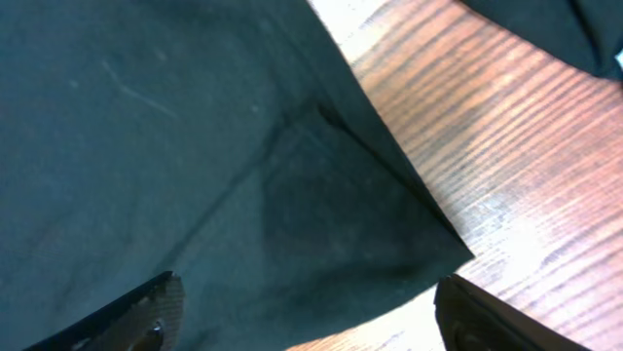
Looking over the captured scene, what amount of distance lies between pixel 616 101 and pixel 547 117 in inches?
1.14

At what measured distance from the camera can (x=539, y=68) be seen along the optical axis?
148 millimetres

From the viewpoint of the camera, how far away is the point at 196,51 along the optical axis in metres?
0.168

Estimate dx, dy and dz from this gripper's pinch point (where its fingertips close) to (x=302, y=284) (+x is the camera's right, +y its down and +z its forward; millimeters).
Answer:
(-4, 36, 109)

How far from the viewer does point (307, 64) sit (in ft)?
0.533

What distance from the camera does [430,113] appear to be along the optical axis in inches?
6.36

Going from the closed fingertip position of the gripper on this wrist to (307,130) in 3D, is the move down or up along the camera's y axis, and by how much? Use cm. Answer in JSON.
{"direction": "up", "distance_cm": 5.9}

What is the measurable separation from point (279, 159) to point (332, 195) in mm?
37

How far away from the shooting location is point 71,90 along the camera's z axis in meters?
0.185

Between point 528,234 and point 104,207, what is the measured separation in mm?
259

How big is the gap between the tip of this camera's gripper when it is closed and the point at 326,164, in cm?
9.2

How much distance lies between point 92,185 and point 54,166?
0.092ft

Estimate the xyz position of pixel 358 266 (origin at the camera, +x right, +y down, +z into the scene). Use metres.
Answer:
(0.031, 0.057, 0.194)

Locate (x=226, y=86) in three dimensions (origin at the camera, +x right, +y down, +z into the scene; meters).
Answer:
(-0.045, -0.048, 0.172)

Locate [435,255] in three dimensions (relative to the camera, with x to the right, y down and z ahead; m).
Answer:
(0.074, 0.048, 0.184)

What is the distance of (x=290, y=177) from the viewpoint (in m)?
0.183

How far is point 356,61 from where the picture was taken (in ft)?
0.521

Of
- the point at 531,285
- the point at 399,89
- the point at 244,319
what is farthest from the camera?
the point at 244,319

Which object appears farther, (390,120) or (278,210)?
(278,210)

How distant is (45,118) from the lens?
19.3 cm

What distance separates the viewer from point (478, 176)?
0.168 metres

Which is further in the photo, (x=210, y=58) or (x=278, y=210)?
(x=278, y=210)

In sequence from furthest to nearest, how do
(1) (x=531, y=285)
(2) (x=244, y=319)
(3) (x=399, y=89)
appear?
(2) (x=244, y=319) → (1) (x=531, y=285) → (3) (x=399, y=89)

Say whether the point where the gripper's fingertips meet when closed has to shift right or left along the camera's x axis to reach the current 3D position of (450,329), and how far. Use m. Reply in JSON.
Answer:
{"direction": "right", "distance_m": 0.039}

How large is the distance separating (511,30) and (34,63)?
255 millimetres

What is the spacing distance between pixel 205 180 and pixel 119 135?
0.059 m

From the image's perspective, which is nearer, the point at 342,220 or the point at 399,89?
the point at 399,89
